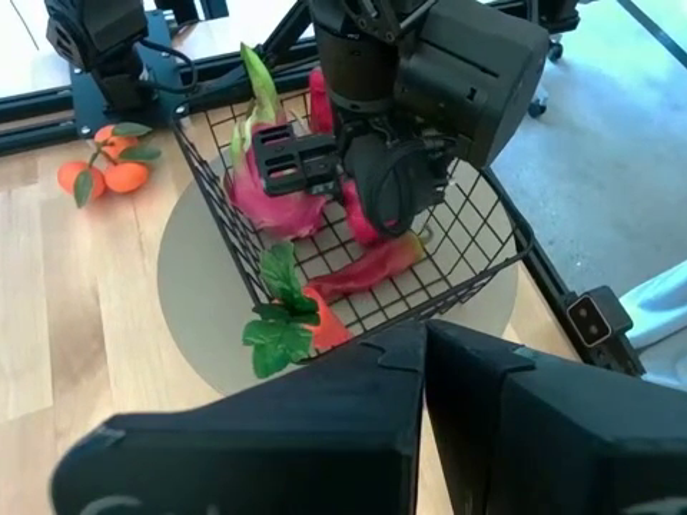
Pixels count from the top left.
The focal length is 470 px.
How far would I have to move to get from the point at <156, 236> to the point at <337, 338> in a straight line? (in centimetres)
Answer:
25.1
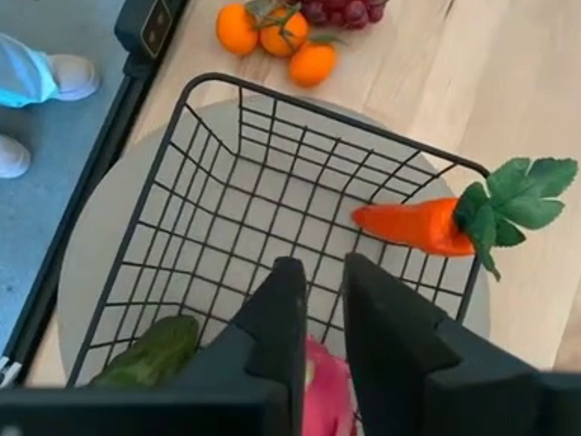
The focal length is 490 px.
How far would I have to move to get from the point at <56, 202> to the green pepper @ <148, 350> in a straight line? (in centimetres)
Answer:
93.6
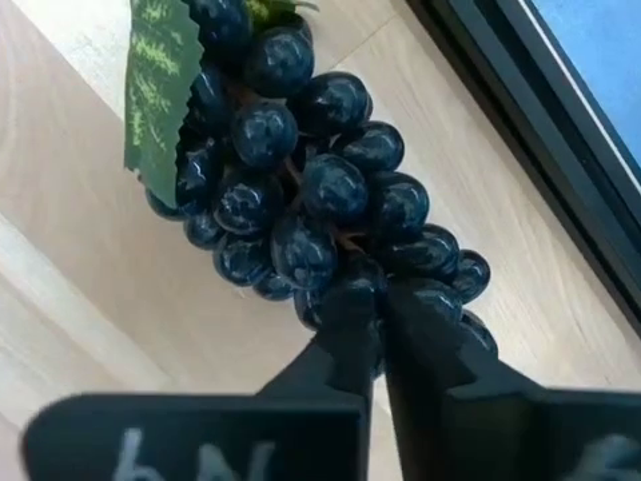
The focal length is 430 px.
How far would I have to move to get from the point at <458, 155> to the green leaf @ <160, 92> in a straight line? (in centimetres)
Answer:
10.3
